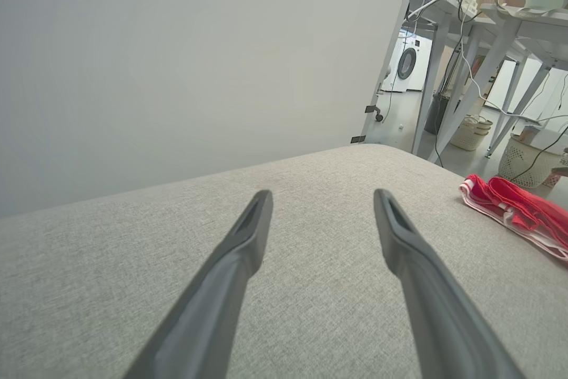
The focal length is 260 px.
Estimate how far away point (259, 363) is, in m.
0.13
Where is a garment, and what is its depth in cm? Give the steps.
Pixel: (540, 220)
Endpoints: (533, 242), (556, 205)
Size in pixels = √((556 − 533)² + (242 − 205)²) = 44 px
True size ≈ 5.5 cm
Distance = focal length × true size / size in pixels = 260 × 5.5 / 44 = 32.5 cm
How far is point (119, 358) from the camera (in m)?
0.12
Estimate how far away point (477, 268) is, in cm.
23.7
